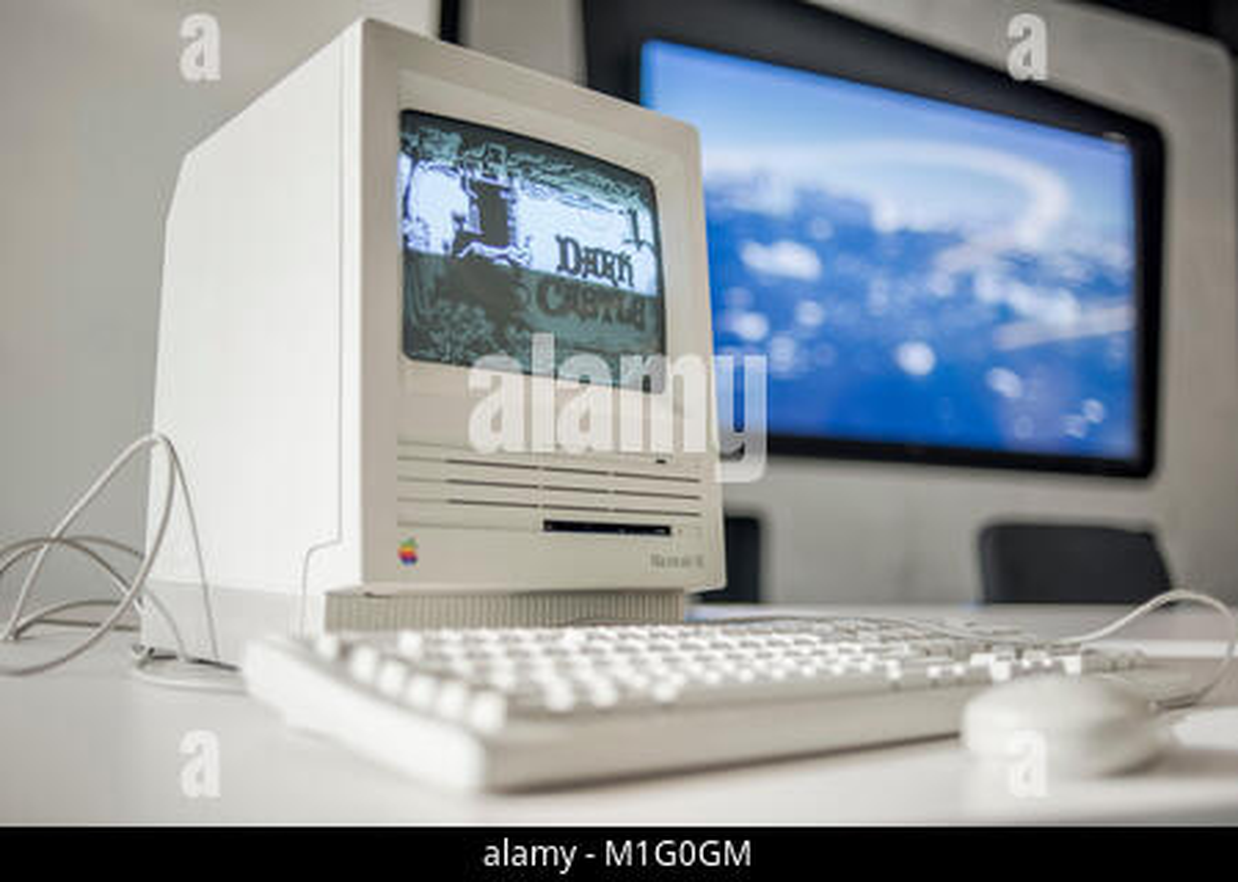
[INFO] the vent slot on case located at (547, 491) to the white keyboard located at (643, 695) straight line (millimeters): 298
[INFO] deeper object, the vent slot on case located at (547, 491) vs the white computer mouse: vent slot on case
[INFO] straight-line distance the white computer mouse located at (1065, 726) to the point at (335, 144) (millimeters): 521
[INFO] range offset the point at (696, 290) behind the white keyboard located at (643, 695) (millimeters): 394
